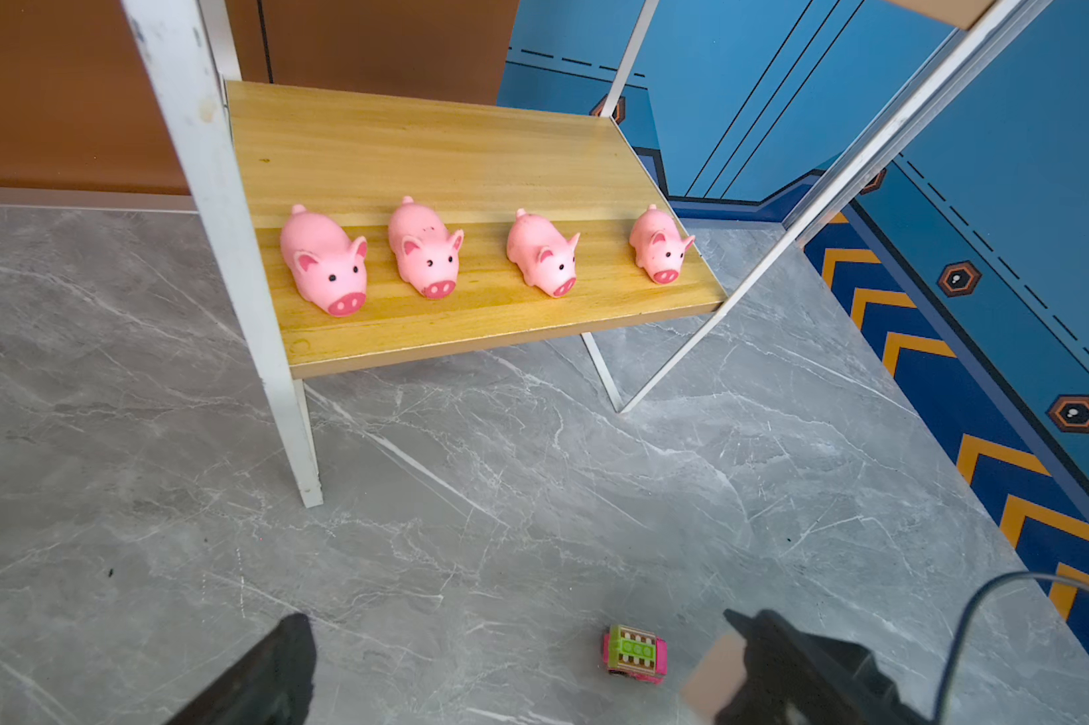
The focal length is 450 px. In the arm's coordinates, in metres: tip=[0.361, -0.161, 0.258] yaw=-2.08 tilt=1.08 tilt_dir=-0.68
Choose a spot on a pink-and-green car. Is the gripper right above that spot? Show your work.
Pink-and-green car: at (632, 649)
Where the gripper would land: (410, 684)
Offset right in the picture ≈ 0.143 m
Offset up in the picture ≈ 0.018 m
Picture right, in the arm's axes = (cos(yaw), sin(yaw)) = (cos(-2.08), sin(-2.08)) = (-0.487, -0.873)
Picture up, in the arm's axes = (-sin(yaw), cos(yaw)) = (0.873, -0.487)
Move = offset right * picture right + offset up * picture up = 0.143 * (-0.487, -0.873) + 0.018 * (0.873, -0.487) = (-0.054, -0.134) m
Target = tip + move = (0.361, -0.161) + (-0.054, -0.134) = (0.307, -0.295) m
Distance to move = sqrt((-0.054)^2 + (-0.134)^2) = 0.144 m
Lined up (within 0.02 m)? 0.144 >= 0.02, so no
